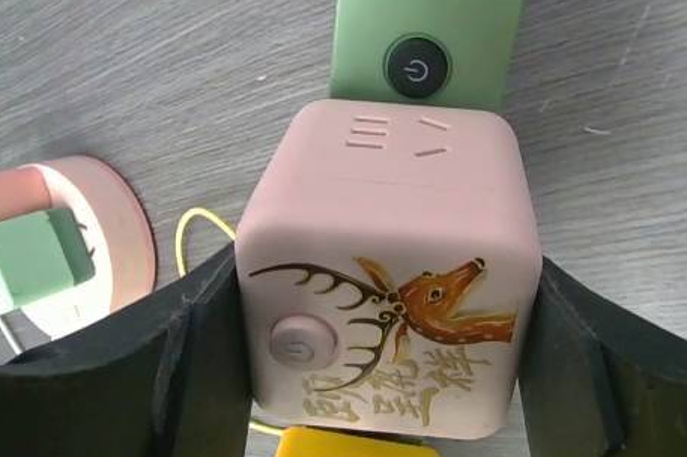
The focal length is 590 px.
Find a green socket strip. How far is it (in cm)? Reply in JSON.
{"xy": [430, 5], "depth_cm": 13.9}
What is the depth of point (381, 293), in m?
0.107
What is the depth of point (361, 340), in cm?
11.2
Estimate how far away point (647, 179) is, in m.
0.194
